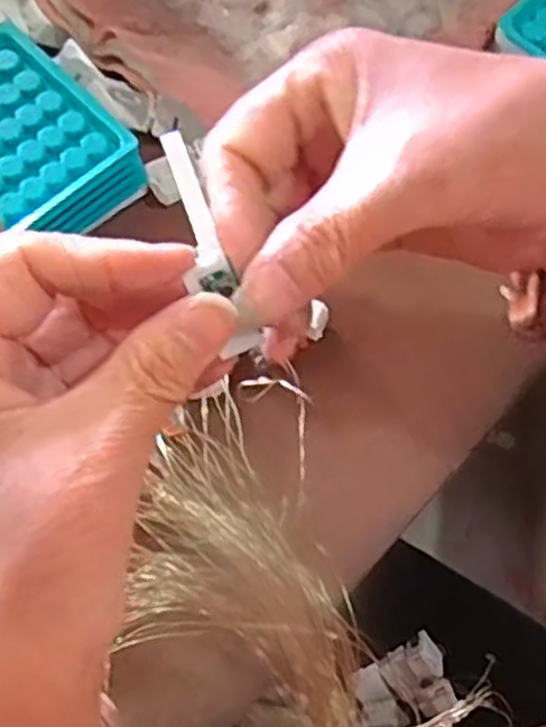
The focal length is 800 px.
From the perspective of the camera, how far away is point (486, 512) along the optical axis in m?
1.084

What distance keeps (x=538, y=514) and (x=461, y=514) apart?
105mm

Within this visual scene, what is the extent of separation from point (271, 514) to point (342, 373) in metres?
0.084

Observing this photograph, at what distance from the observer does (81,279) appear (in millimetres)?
201

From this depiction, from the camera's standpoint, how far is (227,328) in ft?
0.669

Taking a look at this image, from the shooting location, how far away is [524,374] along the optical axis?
371mm

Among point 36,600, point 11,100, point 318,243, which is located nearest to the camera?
point 36,600

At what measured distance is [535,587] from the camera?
3.432 ft

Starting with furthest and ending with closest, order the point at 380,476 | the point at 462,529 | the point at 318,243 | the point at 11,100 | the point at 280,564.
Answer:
the point at 462,529 → the point at 11,100 → the point at 380,476 → the point at 280,564 → the point at 318,243

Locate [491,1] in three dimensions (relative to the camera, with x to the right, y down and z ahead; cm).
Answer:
(11.3, -18.2, 43.9)

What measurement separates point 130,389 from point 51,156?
8.56 inches

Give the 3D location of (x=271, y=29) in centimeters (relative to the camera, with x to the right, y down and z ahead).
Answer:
(0.0, -16.4, 43.4)

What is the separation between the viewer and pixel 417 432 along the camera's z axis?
36.0 cm

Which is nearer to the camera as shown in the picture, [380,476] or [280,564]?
[280,564]

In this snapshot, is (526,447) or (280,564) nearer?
(280,564)

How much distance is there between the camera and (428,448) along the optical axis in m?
0.358

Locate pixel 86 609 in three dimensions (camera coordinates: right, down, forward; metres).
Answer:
(-0.045, 0.060, 0.191)

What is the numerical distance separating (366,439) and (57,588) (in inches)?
7.77

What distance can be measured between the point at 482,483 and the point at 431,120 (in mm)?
956

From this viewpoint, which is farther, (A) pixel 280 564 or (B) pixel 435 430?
(B) pixel 435 430

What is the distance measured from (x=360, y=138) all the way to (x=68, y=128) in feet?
0.700

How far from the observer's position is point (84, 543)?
0.619ft

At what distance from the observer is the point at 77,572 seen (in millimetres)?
188
